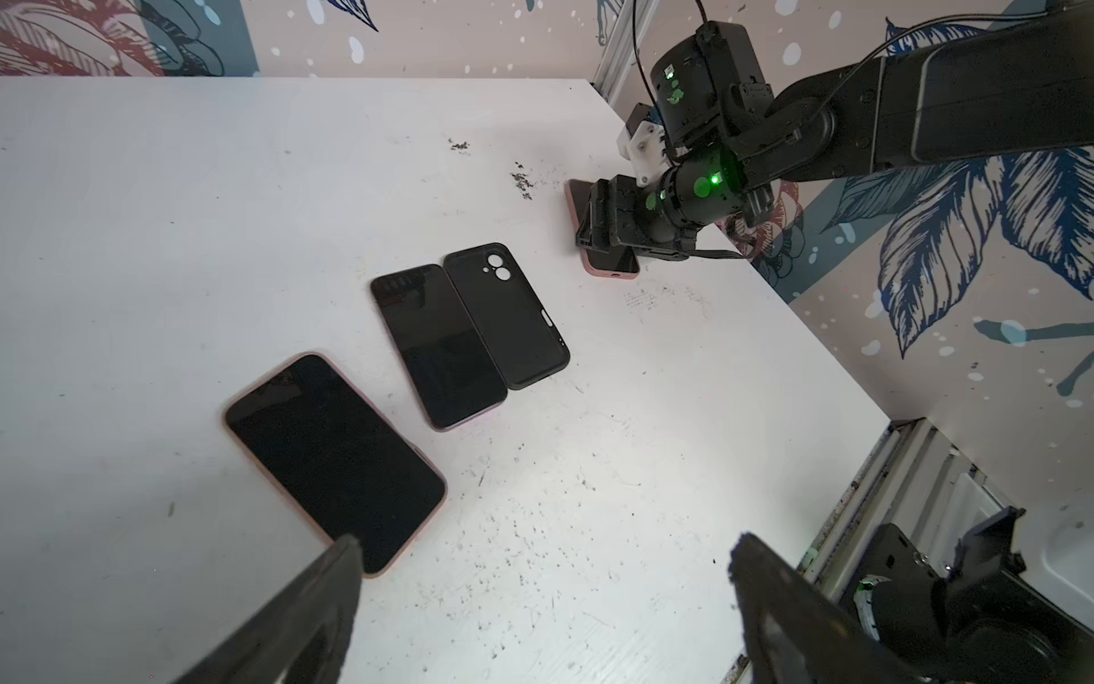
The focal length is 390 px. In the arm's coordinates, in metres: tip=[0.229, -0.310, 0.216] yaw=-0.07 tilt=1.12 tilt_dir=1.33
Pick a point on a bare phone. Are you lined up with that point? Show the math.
Bare phone: pixel (359, 480)
Where the gripper would land if lowered straight down: (439, 603)
Offset right in the image ≈ -0.065 m
Offset up in the image ≈ 0.065 m
Image right, in the arm's axes = (cos(yaw), sin(yaw)) = (cos(-0.07), sin(-0.07)) = (0.998, -0.070)
Image up, in the arm's axes = (-sin(yaw), cos(yaw)) = (0.070, 0.998)
Move = offset right * image right + offset up * image up = -0.065 * (0.998, -0.070) + 0.065 * (0.070, 0.998) = (-0.060, 0.069) m
New position = tip + move = (0.229, -0.310) + (-0.060, 0.069) = (0.169, -0.241) m
Distance to move = sqrt((-0.060)^2 + 0.069^2) = 0.091 m
Lined up (within 0.02 m)? 0.091 >= 0.02, so no
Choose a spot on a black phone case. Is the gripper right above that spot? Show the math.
Black phone case: pixel (530, 352)
Where the gripper would land if lowered straight down: (439, 603)
Offset right in the image ≈ 0.057 m
Offset up in the image ≈ 0.188 m
Image right, in the arm's axes = (cos(yaw), sin(yaw)) = (cos(-0.07), sin(-0.07)) = (0.998, -0.070)
Image up, in the arm's axes = (-sin(yaw), cos(yaw)) = (0.070, 0.998)
Move = offset right * image right + offset up * image up = 0.057 * (0.998, -0.070) + 0.188 * (0.070, 0.998) = (0.070, 0.184) m
New position = tip + move = (0.229, -0.310) + (0.070, 0.184) = (0.299, -0.126) m
Distance to move = sqrt(0.070^2 + 0.184^2) = 0.197 m
Lined up (within 0.02 m)? 0.197 >= 0.02, so no
